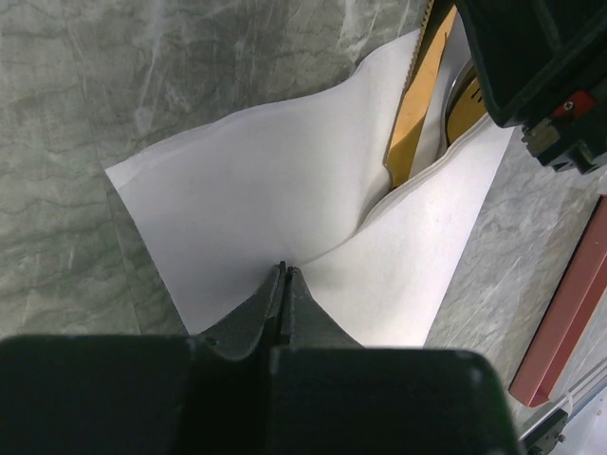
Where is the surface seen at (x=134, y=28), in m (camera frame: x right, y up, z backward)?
(-0.045, 0.054, -0.098)

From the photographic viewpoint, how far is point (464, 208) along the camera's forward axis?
0.604 feet

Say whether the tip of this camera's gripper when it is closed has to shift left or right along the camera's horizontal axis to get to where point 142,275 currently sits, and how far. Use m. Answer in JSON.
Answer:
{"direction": "left", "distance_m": 0.047}

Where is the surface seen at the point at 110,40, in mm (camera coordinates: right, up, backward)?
(-50, 50, -96)

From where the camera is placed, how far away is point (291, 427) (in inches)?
1.16

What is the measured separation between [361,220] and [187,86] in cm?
8.8

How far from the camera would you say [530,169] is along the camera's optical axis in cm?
23.4

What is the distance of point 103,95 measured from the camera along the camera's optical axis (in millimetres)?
100

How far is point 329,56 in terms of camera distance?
132mm

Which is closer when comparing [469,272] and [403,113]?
[403,113]

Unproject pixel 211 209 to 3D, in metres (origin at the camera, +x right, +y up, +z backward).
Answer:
(-0.031, 0.007, -0.126)

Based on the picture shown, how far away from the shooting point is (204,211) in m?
0.13

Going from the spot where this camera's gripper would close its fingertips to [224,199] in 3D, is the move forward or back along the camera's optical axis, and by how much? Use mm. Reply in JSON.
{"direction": "back", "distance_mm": 22}

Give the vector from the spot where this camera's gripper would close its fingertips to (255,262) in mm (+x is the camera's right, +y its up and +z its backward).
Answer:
(-12, 5, 7)

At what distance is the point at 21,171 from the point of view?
9.6 centimetres

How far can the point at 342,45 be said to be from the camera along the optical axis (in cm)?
13.3

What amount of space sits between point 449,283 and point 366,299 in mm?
62

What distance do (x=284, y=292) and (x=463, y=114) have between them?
11.7cm

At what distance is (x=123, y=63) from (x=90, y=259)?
58 millimetres

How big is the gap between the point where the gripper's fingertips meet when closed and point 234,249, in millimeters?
25

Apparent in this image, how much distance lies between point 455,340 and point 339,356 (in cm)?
25.9

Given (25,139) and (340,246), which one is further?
(340,246)

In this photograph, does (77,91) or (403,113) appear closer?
(77,91)

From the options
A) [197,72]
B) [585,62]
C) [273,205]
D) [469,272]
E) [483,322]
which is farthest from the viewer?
[483,322]

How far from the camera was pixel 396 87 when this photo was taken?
0.489 feet

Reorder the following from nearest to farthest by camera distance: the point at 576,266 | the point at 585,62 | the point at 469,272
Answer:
the point at 585,62
the point at 469,272
the point at 576,266

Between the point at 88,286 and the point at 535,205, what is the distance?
26.9 centimetres
